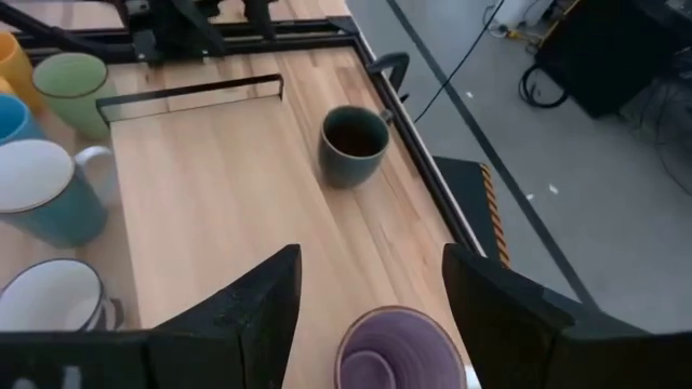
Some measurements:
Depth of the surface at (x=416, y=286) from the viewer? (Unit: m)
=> 0.52 m
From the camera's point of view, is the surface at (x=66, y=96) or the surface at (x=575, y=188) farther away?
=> the surface at (x=575, y=188)
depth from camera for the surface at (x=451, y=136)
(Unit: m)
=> 1.89 m
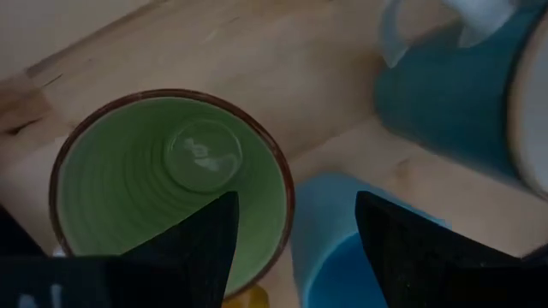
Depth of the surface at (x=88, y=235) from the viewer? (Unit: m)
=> 0.10 m
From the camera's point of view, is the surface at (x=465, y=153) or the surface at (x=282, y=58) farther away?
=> the surface at (x=282, y=58)
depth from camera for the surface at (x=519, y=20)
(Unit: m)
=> 0.10 m
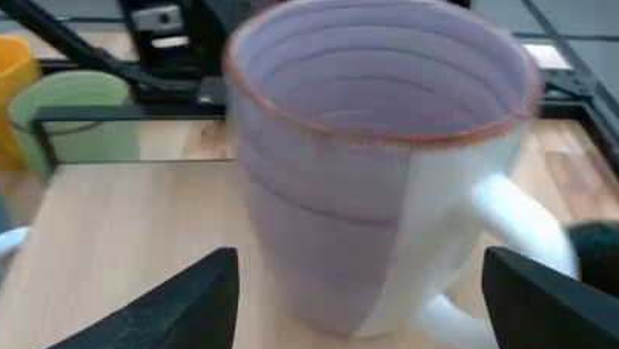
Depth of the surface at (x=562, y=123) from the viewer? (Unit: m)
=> 0.55 m
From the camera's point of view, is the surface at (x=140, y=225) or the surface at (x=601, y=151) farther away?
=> the surface at (x=601, y=151)
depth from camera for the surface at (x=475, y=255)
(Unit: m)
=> 0.22 m
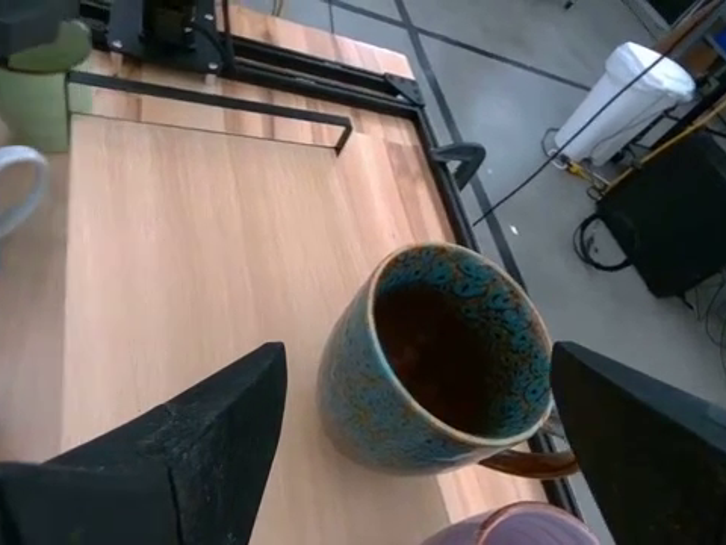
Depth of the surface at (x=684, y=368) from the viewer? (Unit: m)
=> 2.13 m
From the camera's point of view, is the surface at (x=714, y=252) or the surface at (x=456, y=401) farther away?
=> the surface at (x=714, y=252)
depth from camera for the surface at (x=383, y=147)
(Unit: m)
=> 0.71 m
